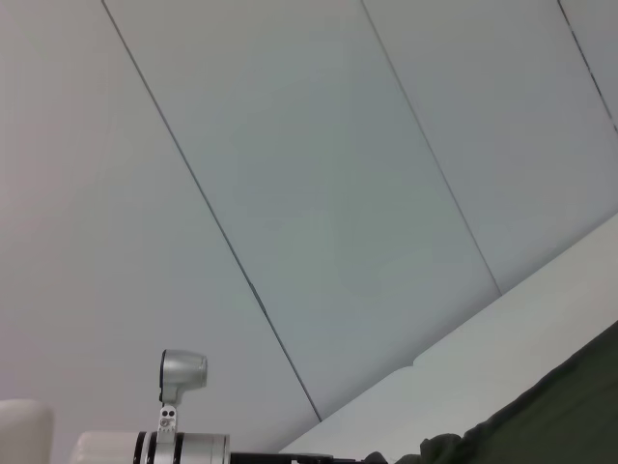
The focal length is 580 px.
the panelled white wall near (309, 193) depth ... 90.7cm
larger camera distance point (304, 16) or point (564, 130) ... point (564, 130)
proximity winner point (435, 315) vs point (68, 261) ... point (68, 261)
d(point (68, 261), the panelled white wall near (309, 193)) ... 35.6cm
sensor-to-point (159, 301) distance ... 81.1cm
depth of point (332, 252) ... 91.7cm
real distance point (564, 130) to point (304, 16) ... 53.3cm
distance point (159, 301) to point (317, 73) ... 42.3cm
